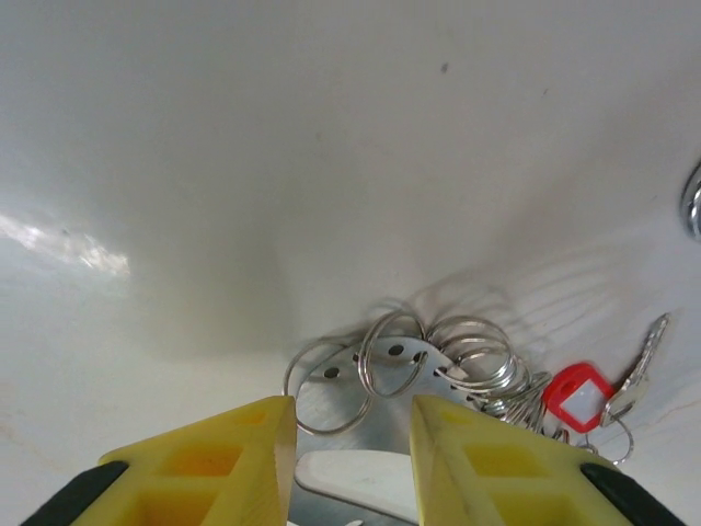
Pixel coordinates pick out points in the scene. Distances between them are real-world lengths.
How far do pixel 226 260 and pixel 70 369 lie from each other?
1.62 inches

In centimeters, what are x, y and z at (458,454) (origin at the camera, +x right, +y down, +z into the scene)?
(1.7, 3.0, 6.6)

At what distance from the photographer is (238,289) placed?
3.63 inches

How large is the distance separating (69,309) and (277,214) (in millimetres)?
44

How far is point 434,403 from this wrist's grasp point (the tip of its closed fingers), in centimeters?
1.9

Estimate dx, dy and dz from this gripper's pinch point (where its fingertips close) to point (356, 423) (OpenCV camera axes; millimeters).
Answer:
(1, 15, 36)

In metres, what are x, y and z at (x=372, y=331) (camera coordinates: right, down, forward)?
(0.006, 0.017, 0.110)

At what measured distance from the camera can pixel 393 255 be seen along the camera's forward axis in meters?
0.100

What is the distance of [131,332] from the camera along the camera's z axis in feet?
0.295

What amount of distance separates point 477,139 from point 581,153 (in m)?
0.029

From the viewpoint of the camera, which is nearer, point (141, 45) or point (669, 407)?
point (141, 45)

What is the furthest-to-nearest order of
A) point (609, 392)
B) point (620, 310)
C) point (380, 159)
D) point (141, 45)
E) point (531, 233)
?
point (609, 392) > point (620, 310) > point (531, 233) > point (380, 159) > point (141, 45)

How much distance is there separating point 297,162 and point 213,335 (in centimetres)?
4.4

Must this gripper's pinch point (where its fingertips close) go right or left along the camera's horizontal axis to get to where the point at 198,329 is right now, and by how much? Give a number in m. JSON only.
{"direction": "left", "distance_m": 0.034}

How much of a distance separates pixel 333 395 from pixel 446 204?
2.39 inches

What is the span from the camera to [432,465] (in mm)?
73

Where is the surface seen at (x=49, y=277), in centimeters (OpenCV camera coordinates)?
(-5.5, 0.3, 7.8)

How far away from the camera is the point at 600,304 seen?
135mm

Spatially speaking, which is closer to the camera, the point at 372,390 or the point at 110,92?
the point at 110,92

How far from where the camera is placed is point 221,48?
0.067 metres

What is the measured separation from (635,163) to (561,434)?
0.117 meters

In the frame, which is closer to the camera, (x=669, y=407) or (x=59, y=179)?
(x=59, y=179)

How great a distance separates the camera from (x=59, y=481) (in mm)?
107

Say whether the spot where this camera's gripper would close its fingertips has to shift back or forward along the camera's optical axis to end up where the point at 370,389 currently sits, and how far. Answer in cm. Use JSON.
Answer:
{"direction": "forward", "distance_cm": 2.9}

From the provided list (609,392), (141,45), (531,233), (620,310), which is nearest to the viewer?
(141,45)

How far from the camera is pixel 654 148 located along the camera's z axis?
0.106m

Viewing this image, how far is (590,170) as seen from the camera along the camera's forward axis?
0.104 m
